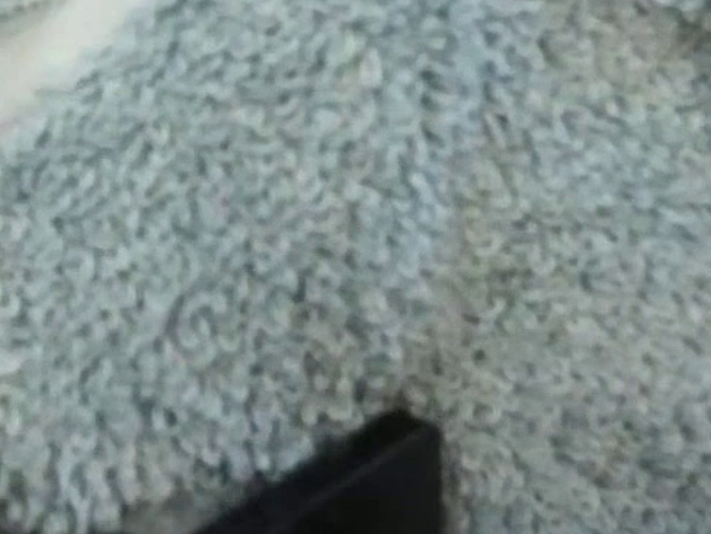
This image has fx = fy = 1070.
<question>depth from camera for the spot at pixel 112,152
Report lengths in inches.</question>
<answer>4.9</answer>
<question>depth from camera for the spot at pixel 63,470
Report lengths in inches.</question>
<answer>4.9</answer>
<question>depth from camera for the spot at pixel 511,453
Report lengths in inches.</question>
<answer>5.4</answer>
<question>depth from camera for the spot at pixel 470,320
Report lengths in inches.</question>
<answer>5.4</answer>
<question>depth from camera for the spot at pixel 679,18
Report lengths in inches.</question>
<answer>5.4</answer>
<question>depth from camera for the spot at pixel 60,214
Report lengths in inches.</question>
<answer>4.9</answer>
